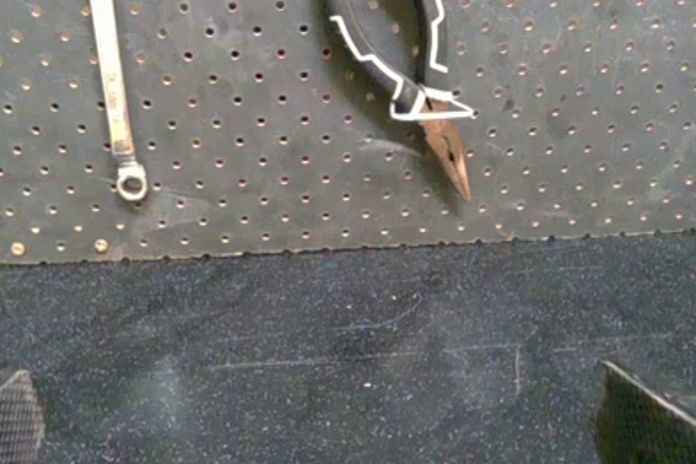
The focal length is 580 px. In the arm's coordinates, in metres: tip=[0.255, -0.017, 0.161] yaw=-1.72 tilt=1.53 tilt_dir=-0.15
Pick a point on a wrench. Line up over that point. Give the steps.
Wrench: at (123, 142)
Going straight down, the gripper lands: below the image
Gap right in the image ≈ -0.118 m
Gap up in the image ≈ 0.234 m
Image right, in the arm's axes = (cos(yaw), sin(yaw)) = (cos(-1.72), sin(-1.72)) = (-0.149, -0.989)
Image up, in the arm's axes = (-sin(yaw), cos(yaw)) = (0.989, -0.149)
Move = gap right × image right + gap up × image up = -0.118 × (-0.149, -0.989) + 0.234 × (0.989, -0.149) = (0.249, 0.082) m
New position = tip + move = (0.255, -0.017) + (0.249, 0.082) = (0.504, 0.065) m
Distance to move = √(0.249² + 0.082²) = 0.262 m
Lined up already (within 0.02 m)? 0.262 ≥ 0.02, so no
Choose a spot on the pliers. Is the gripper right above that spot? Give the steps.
Pliers: at (425, 105)
Going straight down, the gripper lands: below the image
Gap right in the image ≈ 0.057 m
Gap up in the image ≈ 0.251 m
Image right, in the arm's axes = (cos(yaw), sin(yaw)) = (cos(-1.72), sin(-1.72)) = (-0.149, -0.989)
Image up, in the arm's axes = (-sin(yaw), cos(yaw)) = (0.989, -0.149)
Move = gap right × image right + gap up × image up = 0.057 × (-0.149, -0.989) + 0.251 × (0.989, -0.149) = (0.240, -0.094) m
New position = tip + move = (0.255, -0.017) + (0.240, -0.094) = (0.495, -0.111) m
Distance to move = √(0.240² + (-0.094)²) = 0.258 m
Lined up (within 0.02 m)? 0.258 ≥ 0.02, so no
